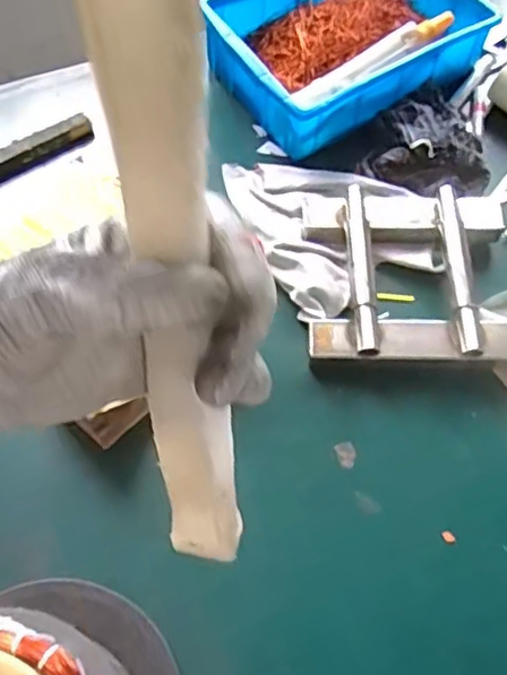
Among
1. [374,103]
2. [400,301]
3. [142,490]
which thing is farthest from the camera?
[374,103]

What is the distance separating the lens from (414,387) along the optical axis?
0.624 meters

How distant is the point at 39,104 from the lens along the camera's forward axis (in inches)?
30.25

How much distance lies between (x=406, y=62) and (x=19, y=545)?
603 mm

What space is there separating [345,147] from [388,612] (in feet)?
1.520

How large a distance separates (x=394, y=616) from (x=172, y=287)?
431 mm

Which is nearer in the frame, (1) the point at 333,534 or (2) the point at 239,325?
(2) the point at 239,325

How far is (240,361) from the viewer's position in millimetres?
236

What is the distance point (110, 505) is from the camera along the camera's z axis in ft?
1.913

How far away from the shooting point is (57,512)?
0.577 m

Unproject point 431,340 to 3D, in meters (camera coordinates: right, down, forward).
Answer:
(0.160, 0.003, 0.616)

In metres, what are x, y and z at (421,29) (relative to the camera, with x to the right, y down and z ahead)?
(0.183, -0.334, 0.732)

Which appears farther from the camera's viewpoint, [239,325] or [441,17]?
[441,17]

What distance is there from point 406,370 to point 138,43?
1.637ft

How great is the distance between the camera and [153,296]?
202mm

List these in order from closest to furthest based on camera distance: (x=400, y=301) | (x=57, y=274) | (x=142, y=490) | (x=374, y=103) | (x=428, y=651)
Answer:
(x=57, y=274) < (x=428, y=651) < (x=142, y=490) < (x=400, y=301) < (x=374, y=103)

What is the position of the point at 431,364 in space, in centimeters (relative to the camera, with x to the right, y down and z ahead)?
(16.3, 2.4, 62.8)

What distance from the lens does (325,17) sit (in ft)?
2.528

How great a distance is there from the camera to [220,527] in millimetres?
322

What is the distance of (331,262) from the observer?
666 mm

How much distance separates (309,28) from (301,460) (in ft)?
1.611

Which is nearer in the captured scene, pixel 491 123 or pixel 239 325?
pixel 239 325

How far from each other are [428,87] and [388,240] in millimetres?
218
